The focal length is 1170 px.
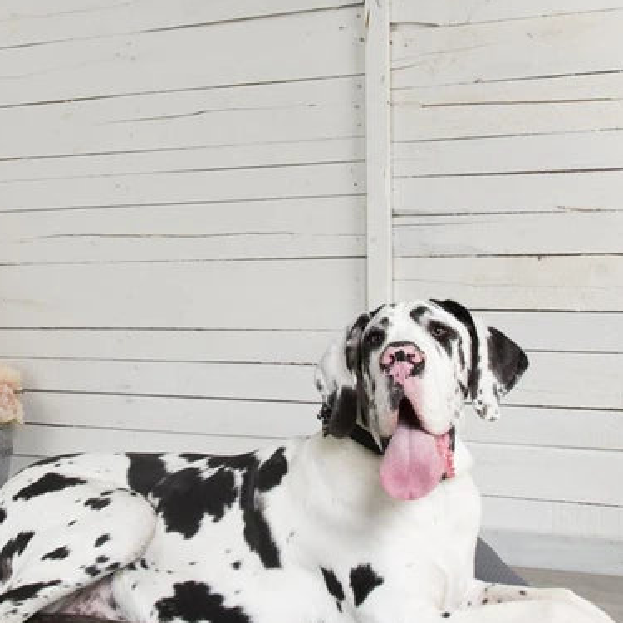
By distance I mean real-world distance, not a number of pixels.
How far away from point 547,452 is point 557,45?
1.18 m

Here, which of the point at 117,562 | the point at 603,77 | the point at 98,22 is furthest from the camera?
the point at 98,22

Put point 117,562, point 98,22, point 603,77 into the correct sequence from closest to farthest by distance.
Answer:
point 117,562 < point 603,77 < point 98,22

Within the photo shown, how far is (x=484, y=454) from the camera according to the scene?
3504 mm

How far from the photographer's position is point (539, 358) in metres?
3.45

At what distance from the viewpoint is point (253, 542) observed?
7.62 feet

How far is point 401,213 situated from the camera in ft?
11.8

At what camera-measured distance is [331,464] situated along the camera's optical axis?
230 cm

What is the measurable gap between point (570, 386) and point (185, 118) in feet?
5.06

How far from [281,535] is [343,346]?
0.39m

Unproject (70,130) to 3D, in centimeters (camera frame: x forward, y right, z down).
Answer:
(411, -86, -64)

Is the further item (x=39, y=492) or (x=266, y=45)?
(x=266, y=45)

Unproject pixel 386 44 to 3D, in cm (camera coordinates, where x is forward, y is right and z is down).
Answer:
(359, 23, -82)

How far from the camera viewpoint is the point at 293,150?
148 inches

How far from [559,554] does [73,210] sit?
2.00 m

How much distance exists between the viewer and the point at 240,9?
12.5ft

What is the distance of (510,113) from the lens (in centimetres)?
346

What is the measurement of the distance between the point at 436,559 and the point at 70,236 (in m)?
2.32

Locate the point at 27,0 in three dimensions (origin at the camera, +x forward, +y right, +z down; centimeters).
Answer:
(417, -103, -113)

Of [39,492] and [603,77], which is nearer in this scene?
[39,492]

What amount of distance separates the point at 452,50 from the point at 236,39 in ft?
2.44

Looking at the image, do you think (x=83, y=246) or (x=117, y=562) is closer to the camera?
(x=117, y=562)

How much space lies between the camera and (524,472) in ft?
11.4
